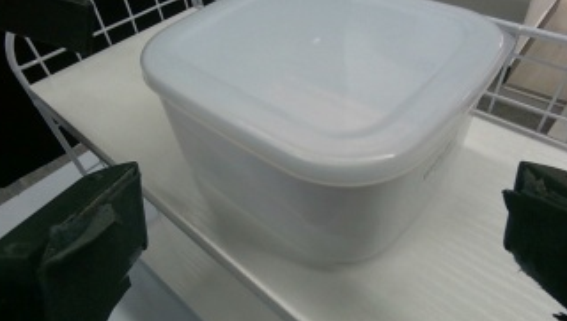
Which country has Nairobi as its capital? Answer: Kenya
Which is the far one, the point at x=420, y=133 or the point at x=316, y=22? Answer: the point at x=316, y=22
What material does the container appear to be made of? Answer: Translucent plastic
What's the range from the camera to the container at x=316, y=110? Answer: roughly 12.6 cm
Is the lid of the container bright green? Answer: No, the lid is a translucent whitish colour.
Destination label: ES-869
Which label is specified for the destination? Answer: ES-869
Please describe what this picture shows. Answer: A translucent lidded container rests on a white surface beside white wire racking, with dark gripper fingers visible at the edges of the view.
